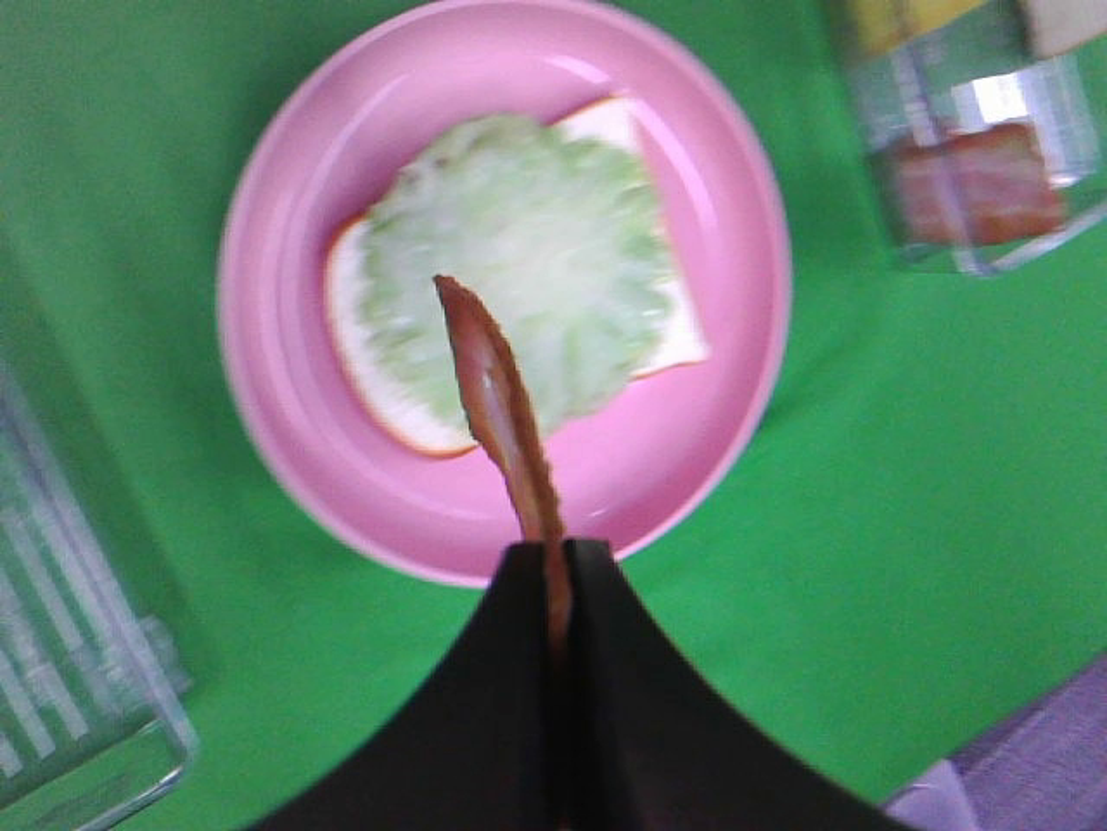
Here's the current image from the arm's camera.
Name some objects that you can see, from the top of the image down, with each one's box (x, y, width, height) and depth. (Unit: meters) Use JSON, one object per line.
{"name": "pink plate", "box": [220, 0, 570, 585], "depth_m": 0.342}
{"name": "clear plastic container", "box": [829, 0, 278, 274], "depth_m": 0.312}
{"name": "white bread slice", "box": [323, 97, 386, 360], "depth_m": 0.301}
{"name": "green lettuce leaf", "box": [358, 114, 317, 319], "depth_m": 0.311}
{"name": "clear plastic container", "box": [0, 362, 197, 469], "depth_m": 0.293}

